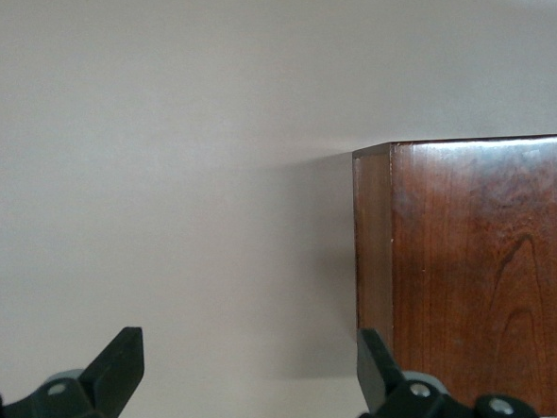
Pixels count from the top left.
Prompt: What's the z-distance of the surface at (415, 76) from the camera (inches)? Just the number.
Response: 24.2

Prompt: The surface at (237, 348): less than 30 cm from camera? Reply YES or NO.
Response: NO

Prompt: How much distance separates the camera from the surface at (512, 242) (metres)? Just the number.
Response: 0.428

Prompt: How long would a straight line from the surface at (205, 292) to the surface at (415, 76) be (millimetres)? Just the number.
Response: 520

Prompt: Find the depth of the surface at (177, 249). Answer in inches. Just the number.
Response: 25.3

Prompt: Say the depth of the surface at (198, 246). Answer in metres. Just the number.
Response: 0.642

